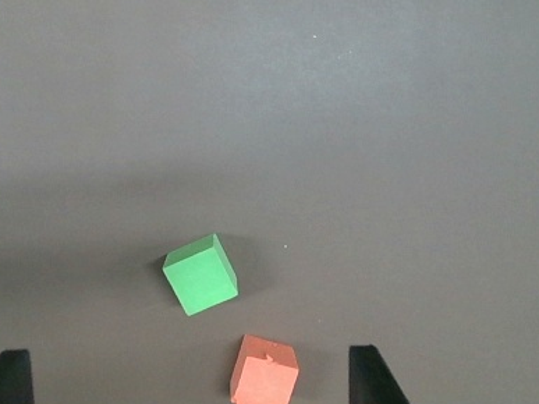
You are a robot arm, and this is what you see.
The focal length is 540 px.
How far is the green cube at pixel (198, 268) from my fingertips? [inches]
Roughly 16.1 inches
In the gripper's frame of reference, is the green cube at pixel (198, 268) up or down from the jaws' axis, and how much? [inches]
Down 4.0 inches
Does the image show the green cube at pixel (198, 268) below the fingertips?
No
